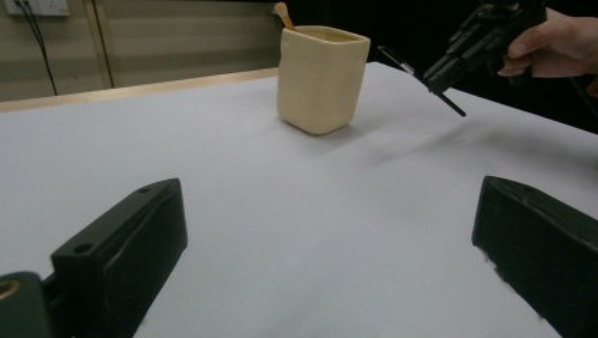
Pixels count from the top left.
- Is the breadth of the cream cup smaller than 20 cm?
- Yes.
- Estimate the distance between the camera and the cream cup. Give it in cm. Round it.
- Roughly 33 cm.
